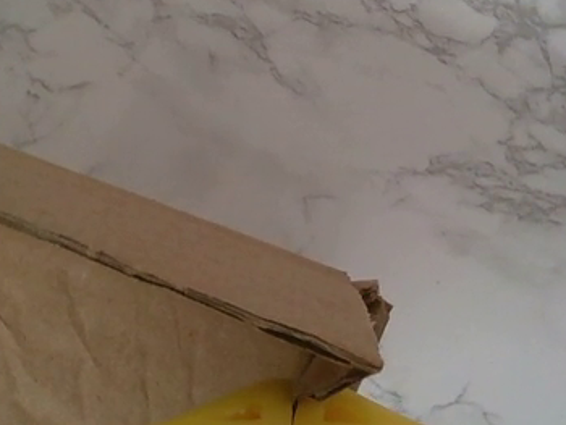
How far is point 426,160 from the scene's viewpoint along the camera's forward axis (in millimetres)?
298

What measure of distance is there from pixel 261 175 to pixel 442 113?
3.62 inches

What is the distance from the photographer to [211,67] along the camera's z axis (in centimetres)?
30.3

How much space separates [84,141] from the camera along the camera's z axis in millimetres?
293

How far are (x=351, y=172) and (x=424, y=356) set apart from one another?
88 mm

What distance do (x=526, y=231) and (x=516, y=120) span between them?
54 mm

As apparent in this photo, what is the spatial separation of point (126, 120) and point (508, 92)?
0.184 meters

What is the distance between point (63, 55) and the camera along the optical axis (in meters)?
0.301

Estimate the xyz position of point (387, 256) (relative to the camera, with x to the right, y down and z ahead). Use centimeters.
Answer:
(4.7, 1.9, 28.9)

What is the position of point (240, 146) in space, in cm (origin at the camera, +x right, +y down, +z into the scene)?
(-2.0, -3.1, 29.6)

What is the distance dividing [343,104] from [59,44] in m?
0.140

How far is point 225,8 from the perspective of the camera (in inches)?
12.16

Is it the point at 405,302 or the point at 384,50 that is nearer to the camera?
the point at 405,302

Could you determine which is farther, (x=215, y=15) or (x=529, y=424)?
(x=215, y=15)

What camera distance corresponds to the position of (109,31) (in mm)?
304

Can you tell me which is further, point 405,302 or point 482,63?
point 482,63

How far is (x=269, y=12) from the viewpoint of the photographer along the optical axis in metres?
0.309

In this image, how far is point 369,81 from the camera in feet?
0.998

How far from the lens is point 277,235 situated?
288mm

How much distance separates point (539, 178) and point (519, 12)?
0.286ft

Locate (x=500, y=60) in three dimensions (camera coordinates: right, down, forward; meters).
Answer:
(0.108, -0.075, 0.309)
